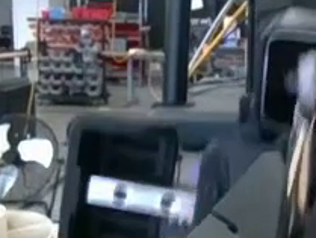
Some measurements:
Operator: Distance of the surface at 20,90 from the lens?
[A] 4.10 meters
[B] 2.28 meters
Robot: A
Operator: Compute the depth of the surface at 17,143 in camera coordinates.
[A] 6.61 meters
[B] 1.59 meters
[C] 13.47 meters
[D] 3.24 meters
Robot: D
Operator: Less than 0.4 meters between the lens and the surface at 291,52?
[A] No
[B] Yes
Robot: B
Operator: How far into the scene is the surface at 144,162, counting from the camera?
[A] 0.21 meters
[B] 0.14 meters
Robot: A
